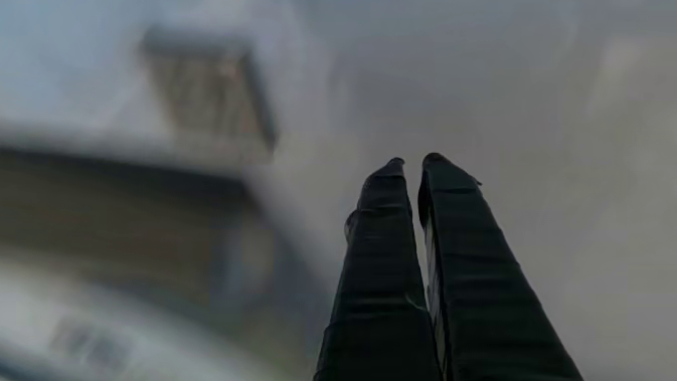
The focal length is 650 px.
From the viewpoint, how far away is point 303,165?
50.4 centimetres

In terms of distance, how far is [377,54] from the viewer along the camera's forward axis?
15.91 inches

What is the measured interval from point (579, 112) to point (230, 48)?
236 mm

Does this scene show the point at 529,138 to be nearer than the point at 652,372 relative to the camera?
Yes

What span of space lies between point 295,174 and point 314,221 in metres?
0.048

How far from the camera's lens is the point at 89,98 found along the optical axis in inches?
22.13

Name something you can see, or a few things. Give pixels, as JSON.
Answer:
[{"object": "lid", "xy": [110, 215]}]

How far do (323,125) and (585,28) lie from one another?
7.75 inches

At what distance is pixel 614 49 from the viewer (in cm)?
33.6

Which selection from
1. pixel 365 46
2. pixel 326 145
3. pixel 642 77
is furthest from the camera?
pixel 326 145

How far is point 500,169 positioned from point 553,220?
2.11 inches

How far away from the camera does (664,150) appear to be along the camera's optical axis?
1.187 ft

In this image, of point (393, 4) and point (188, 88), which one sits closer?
point (393, 4)

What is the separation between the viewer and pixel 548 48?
352 millimetres

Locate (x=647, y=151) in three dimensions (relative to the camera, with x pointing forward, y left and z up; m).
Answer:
(0.367, -0.179, 0.023)

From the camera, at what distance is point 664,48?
32.3 cm

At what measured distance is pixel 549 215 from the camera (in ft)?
1.415

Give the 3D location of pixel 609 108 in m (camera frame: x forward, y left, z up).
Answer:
(0.360, -0.153, 0.047)
